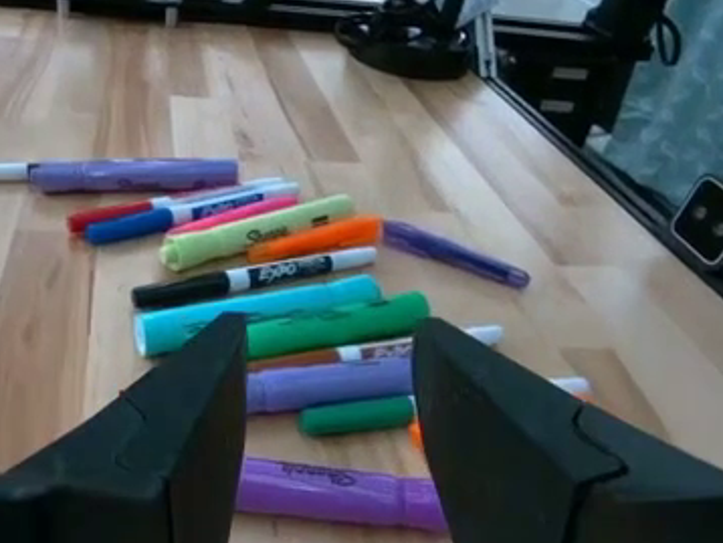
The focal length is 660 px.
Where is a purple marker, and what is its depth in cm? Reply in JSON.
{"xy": [285, 489], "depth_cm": 23.0}
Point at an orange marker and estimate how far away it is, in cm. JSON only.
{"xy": [356, 231], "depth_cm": 38.4}
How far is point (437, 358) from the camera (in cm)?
9.4
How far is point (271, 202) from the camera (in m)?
0.396
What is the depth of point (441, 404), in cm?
9.2
